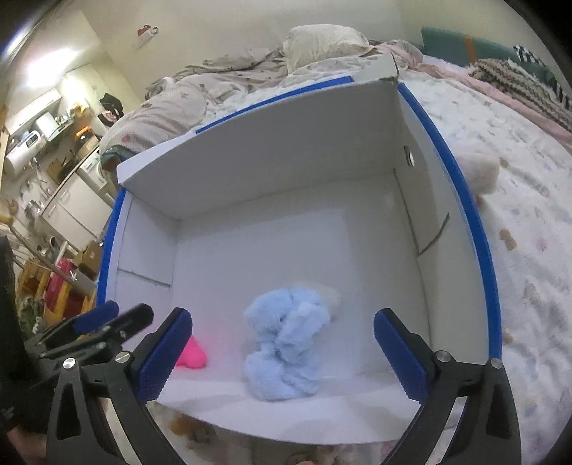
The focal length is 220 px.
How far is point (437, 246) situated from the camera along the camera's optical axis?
142 mm

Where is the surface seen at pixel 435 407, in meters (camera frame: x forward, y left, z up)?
(0.040, -0.044, -0.046)

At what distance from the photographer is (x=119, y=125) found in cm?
59.7

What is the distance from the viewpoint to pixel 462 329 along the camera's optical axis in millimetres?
96

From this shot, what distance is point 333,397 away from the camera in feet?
0.421

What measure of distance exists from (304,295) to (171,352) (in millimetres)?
119

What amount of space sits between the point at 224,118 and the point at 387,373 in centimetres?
48.4

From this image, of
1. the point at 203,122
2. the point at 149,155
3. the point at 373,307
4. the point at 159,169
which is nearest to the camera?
the point at 373,307

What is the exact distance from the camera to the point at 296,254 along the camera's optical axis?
0.236 metres

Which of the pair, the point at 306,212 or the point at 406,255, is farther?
the point at 306,212

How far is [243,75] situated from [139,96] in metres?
0.911

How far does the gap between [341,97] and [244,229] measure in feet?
0.620

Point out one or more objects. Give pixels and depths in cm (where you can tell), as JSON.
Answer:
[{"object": "pink toy", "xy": [193, 352], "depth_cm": 21.5}, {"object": "cream plush", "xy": [479, 172]}, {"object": "box", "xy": [272, 150], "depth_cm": 20.4}, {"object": "floral bedsheet", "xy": [529, 233]}, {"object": "blue plush", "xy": [286, 343], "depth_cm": 14.1}]

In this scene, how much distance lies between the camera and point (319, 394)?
0.138 metres

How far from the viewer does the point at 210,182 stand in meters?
0.245

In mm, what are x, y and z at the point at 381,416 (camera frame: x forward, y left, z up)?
(87, -54, -93)

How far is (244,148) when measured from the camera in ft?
0.656

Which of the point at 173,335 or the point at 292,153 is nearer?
the point at 173,335
